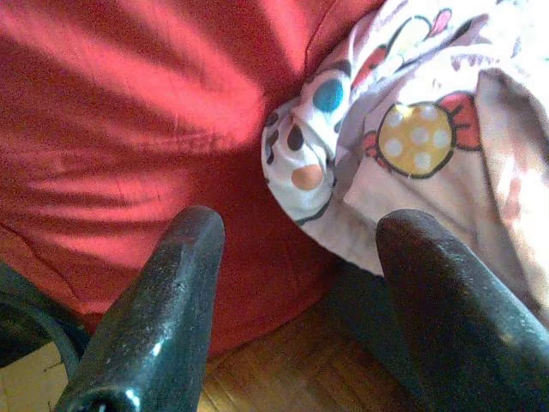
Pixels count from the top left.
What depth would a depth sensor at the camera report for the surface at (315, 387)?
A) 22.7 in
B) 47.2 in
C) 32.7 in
A) 22.7 in
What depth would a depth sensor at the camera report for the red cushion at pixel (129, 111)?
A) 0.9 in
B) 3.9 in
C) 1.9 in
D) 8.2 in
D) 8.2 in
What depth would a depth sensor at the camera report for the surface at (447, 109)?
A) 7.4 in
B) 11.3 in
B) 11.3 in
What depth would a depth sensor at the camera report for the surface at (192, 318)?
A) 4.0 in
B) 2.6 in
B) 2.6 in
